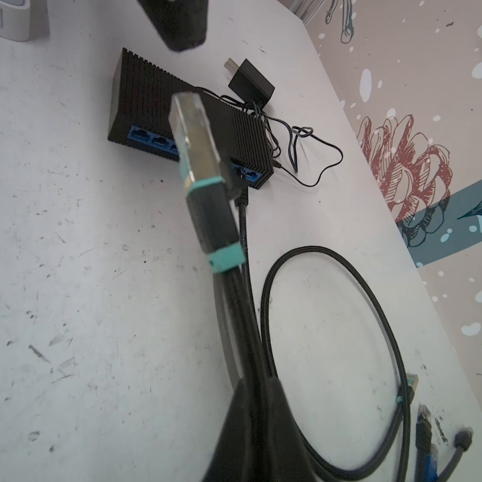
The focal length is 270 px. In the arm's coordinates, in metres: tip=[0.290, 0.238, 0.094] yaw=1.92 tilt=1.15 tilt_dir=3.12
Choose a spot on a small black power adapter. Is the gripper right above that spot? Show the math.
Small black power adapter: at (250, 86)
Where the gripper would land: (159, 401)
Offset right in the image ≈ 0.045 m
Offset up in the image ≈ 0.304 m
Image right, in the arm's axes = (cos(yaw), sin(yaw)) = (cos(1.92), sin(1.92)) = (-0.342, 0.940)
Image up, in the arm's axes = (-sin(yaw), cos(yaw)) = (-0.940, -0.342)
Move = offset right × image right + offset up × image up = 0.045 × (-0.342, 0.940) + 0.304 × (-0.940, -0.342) = (-0.301, -0.062) m
New position = tip + move = (0.290, 0.238) + (-0.301, -0.062) = (-0.011, 0.176) m
Length of the move = √((-0.301)² + (-0.062)²) = 0.307 m
Lined up (within 0.02 m)? 0.307 ≥ 0.02, so no
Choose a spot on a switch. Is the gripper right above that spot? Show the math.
Switch: at (141, 96)
Where the gripper would land: (159, 401)
Offset right in the image ≈ -0.057 m
Offset up in the image ≈ 0.182 m
Image right, in the arm's axes = (cos(yaw), sin(yaw)) = (cos(1.92), sin(1.92)) = (-0.342, 0.940)
Image up, in the arm's axes = (-sin(yaw), cos(yaw)) = (-0.940, -0.342)
Move = offset right × image right + offset up × image up = -0.057 × (-0.342, 0.940) + 0.182 × (-0.940, -0.342) = (-0.152, -0.116) m
New position = tip + move = (0.290, 0.238) + (-0.152, -0.116) = (0.138, 0.122) m
Length of the move = √((-0.152)² + (-0.116)²) = 0.191 m
Lined up (within 0.02 m)? 0.191 ≥ 0.02, so no
